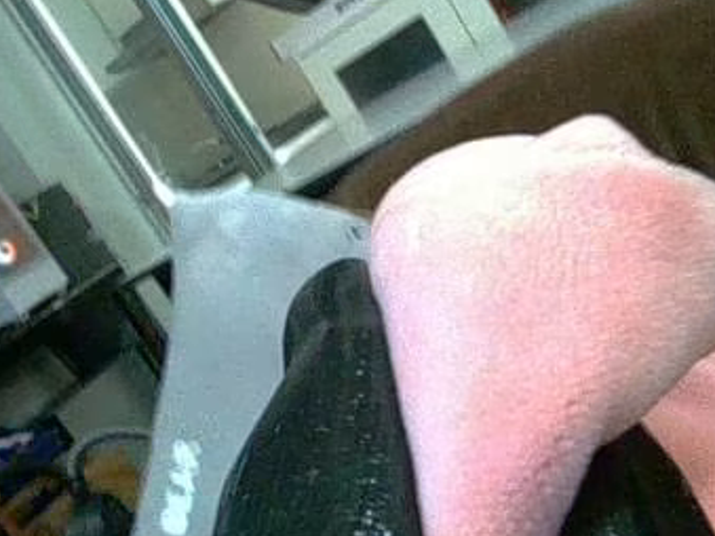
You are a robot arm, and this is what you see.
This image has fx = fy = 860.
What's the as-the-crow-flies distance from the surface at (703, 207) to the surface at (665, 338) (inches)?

0.5 in

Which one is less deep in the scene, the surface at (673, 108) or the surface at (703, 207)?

the surface at (703, 207)

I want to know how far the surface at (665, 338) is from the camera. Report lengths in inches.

2.5 in

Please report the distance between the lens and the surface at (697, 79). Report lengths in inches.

22.6 in

